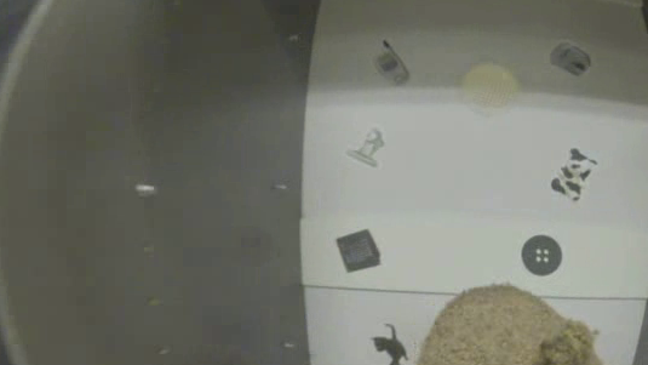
Query: Determine whether the point at (443, 167) is positioned at a distance of less than 27 inches from the camera. (yes/no)
Result: yes
Query: Determine whether the grey-walled shoe cabinet at (125, 221) is positioned at a distance of less than 6 inches from the camera. (yes/no)
Result: no
Query: Determine whether the point at (235, 204) is positioned at a distance of less than 20 inches from the camera. (yes/no)
Result: yes
Query: Determine whether the point at (551, 274) is positioned at a distance of less than 8 inches from the camera. (yes/no)
Result: no
Query: Determine whether the point at (460, 0) is positioned at a distance of less than 7.1 inches from the camera. (yes/no)
Result: no
